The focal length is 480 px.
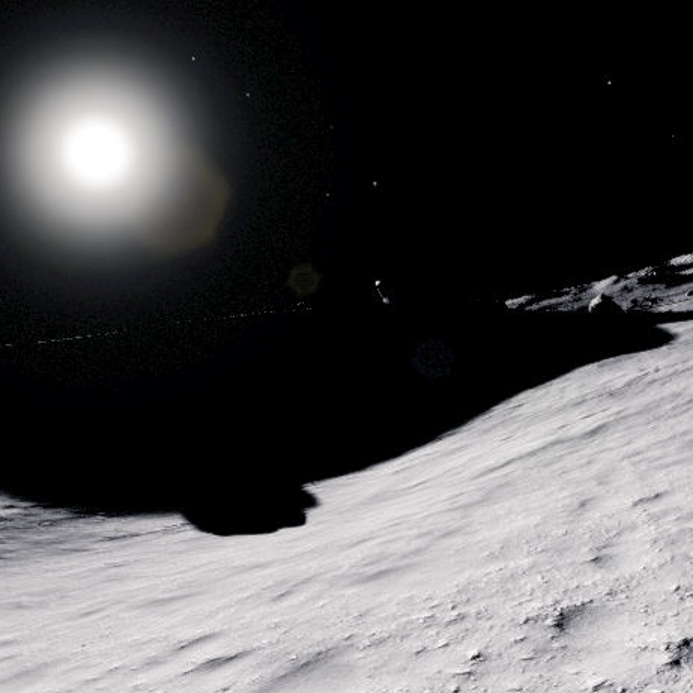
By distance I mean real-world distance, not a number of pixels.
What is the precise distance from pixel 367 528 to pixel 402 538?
113 inches

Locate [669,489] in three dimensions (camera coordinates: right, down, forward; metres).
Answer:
(4.63, 2.04, 6.89)

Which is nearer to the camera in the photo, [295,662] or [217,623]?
[295,662]

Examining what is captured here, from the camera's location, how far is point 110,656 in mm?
6100

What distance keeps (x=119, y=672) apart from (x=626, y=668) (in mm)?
4923

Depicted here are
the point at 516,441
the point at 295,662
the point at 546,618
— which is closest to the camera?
the point at 546,618

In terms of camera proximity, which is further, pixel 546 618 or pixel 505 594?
pixel 505 594

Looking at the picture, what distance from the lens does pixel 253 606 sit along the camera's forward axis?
22.2 ft

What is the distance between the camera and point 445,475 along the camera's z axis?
54.8ft

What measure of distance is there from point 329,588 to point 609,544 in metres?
3.51

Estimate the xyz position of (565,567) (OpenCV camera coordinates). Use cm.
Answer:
(230, 230, 511)

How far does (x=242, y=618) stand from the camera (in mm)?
6339

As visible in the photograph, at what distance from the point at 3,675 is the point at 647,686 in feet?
23.1

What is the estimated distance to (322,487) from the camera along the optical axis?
2148 centimetres

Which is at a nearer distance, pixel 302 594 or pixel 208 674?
pixel 208 674

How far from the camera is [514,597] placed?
15.4 ft

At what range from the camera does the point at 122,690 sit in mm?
4806

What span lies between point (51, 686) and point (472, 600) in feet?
15.0

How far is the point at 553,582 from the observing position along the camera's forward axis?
15.8 ft

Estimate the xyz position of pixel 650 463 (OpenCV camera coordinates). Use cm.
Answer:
(573, 220, 905)

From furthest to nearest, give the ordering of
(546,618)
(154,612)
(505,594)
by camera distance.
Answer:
1. (154,612)
2. (505,594)
3. (546,618)

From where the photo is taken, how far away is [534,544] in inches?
242

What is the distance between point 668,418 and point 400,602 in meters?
11.6
